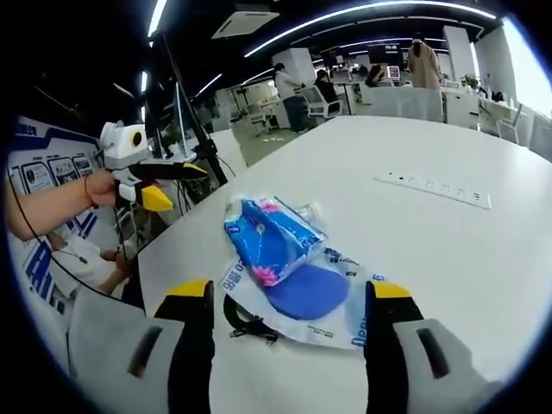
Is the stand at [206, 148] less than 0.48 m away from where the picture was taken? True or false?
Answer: False.
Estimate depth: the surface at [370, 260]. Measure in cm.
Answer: 23.9 cm.
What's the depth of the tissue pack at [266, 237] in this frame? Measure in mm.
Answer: 251 mm.
